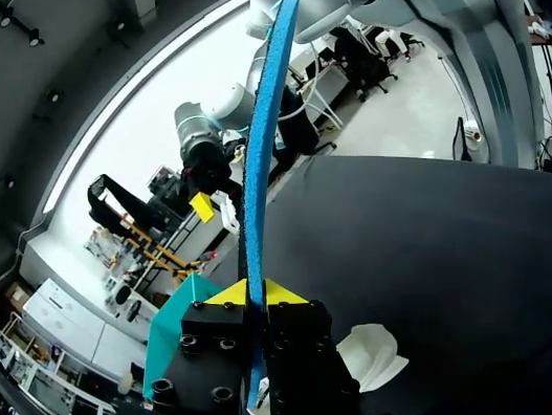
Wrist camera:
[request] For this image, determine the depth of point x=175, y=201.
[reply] Depth: 2.51 m.
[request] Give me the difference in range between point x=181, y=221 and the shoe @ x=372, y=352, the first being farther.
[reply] It's 2.36 m deeper.
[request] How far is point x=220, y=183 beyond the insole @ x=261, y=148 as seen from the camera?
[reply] by 0.33 m
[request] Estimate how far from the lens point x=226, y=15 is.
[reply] It's about 2.55 m away.
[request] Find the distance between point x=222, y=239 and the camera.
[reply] Somewhere near 3.26 m.
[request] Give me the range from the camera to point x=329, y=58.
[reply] 2.86 m from the camera.
